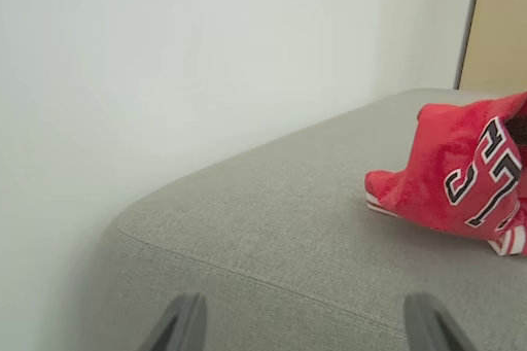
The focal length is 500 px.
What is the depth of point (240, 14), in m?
0.641
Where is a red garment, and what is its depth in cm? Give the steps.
Location: (417, 176)
Endpoints: (465, 105), (482, 240)
Apparent size = √((482 - 465)² + (240 - 105)²) = 136 px
Real size ≈ 10.2 cm
Distance from the camera = focal length · real size / apparent size = 500 · 10.2 / 136 = 37.5 cm
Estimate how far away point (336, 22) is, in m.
0.856
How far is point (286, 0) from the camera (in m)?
0.716
